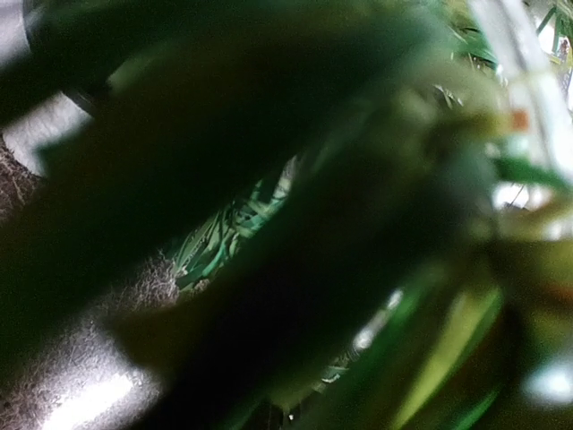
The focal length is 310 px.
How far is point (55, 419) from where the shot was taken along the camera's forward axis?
88 millimetres

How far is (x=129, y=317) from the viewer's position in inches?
5.47

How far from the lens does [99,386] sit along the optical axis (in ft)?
0.371

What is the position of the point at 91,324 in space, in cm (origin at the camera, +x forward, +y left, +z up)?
(12.0, 8.8, -5.1)

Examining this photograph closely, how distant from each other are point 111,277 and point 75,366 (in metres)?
0.049

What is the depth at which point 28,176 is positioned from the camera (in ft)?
0.342

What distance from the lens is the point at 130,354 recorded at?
133mm

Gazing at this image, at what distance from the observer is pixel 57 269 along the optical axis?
0.366ft

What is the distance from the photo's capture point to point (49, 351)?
98 mm

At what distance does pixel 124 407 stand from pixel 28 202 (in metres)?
0.108

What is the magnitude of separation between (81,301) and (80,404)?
5.0cm

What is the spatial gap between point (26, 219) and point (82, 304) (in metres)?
0.047

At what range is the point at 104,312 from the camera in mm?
128

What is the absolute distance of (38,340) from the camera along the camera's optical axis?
0.310ft

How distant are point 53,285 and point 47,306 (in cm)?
1.0

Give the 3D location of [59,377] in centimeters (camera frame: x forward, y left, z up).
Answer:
(9.7, 9.6, -7.1)

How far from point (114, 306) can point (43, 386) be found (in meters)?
0.055

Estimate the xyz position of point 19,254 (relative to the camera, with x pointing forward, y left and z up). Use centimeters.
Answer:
(9.6, 10.9, -1.6)
